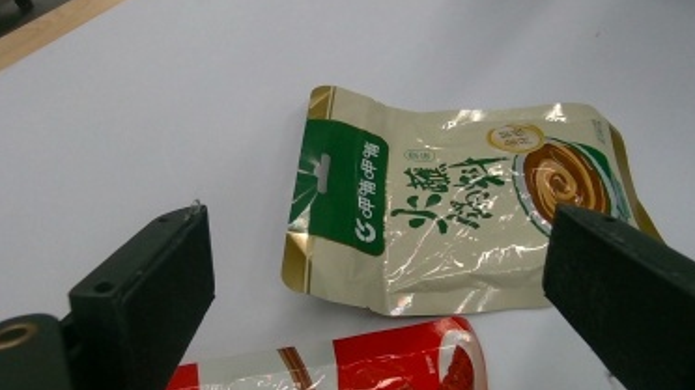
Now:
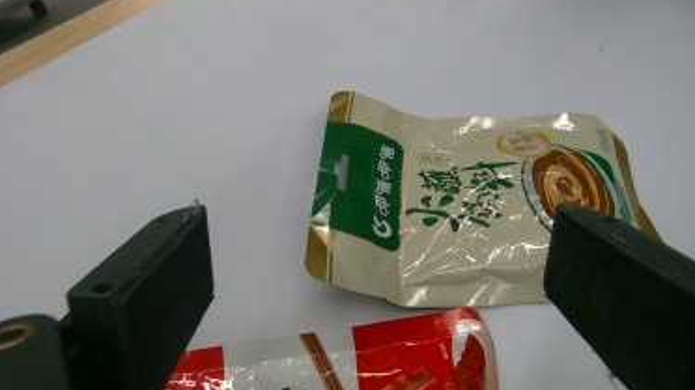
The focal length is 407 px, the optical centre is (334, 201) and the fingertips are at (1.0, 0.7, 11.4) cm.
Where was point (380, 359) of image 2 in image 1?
[362, 374]
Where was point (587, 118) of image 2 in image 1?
[582, 108]
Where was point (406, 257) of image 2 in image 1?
[391, 262]
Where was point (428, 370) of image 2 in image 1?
[413, 386]
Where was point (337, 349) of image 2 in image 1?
[317, 364]
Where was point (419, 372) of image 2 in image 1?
[403, 388]
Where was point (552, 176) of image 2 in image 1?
[544, 172]
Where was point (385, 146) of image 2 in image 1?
[369, 143]
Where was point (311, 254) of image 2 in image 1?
[287, 264]
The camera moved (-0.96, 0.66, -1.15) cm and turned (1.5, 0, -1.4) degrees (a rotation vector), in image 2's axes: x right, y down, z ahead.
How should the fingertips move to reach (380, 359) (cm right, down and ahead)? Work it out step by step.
In image 1: (362, 374)
Lens distortion: small
Without the rotation = (362, 374) rotated by (-1.5, 0, 1.4) degrees = (358, 387)
Disparity in y = 387 - 359 = 28 px
Pixels from centre = 387 - 201 = 186 px
Depth = (focal length × move down - pixels from centre × move ahead) / disparity = (407 × 0.66 - 186 × (-1.15)) / 28 = (268.62 - (-213.9)) / 28 = 482.52 / 28 = 17.2 cm
Right of the camera = (x - centre x) × depth / focal length = (380 - 334) × 17.2 / 407 = 1.9 cm
Down from the camera = (y - centre y) × depth / focal length = (359 - 201) × 17.2 / 407 = 6.7 cm
From the fingertips = (right, down, depth) - fingertips = (1.9, 6.7, 17.2) - (1.0, 0.7, 11.4) = (0.9, 6.0, 5.8) cm
Between the fingers? no
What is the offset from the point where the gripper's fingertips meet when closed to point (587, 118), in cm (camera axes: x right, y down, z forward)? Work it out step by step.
In image 1: (582, 108)
Lens distortion: small
Without the rotation = (582, 108) rotated by (-1.5, 0, 1.4) degrees = (583, 125)
Disparity in y = 125 - 118 = 7 px, too small to triangulate
Estimated depth ≈ 24.3 cm
Right of the camera ≈ 15.3 cm
Down from the camera ≈ -5.0 cm
From the fingertips = (right, down, depth) - fingertips = (15.3, -5.0, 24.3) - (1.0, 0.7, 11.4) = (14.3, -5.7, 12.9) cm
Between the fingers? no
